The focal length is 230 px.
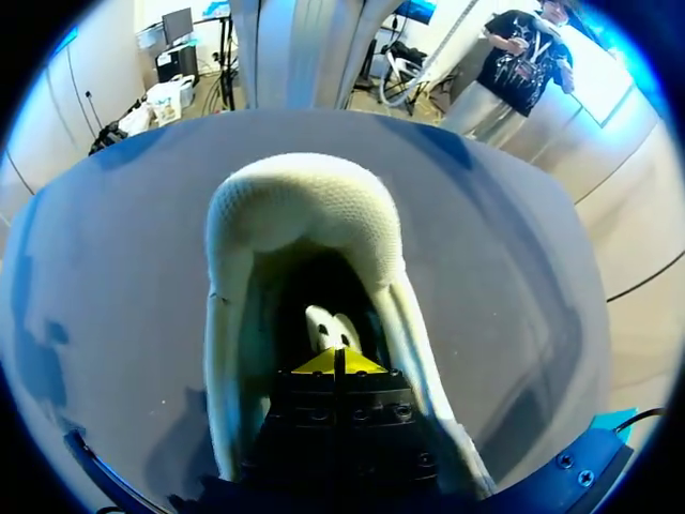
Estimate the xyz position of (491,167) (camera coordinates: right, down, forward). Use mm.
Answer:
(244, -153, 282)

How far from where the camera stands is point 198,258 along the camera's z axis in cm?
14.4

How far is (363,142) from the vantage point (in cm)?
22.7

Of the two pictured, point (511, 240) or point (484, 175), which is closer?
point (511, 240)

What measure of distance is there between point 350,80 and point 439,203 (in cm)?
54.1

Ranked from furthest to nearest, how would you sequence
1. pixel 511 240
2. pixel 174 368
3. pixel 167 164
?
pixel 511 240
pixel 167 164
pixel 174 368

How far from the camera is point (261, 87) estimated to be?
0.44m

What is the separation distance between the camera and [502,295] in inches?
7.37

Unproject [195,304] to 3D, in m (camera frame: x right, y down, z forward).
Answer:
(-0.101, 0.029, 0.132)

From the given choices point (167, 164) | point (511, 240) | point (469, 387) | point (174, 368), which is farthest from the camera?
point (511, 240)

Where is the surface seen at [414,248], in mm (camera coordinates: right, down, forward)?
(62, -11, 184)

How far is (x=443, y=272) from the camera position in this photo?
181 mm

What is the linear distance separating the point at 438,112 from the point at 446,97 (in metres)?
0.47

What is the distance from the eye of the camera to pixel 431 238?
0.632 ft

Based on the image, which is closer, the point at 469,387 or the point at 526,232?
the point at 469,387

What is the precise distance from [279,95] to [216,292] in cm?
60.0

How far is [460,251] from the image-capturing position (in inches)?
7.67

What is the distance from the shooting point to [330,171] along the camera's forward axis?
40mm

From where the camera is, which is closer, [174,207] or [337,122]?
[174,207]

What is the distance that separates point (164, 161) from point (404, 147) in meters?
0.28

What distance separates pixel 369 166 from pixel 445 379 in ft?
0.68

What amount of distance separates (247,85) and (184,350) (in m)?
0.66

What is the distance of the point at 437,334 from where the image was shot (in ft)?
0.52
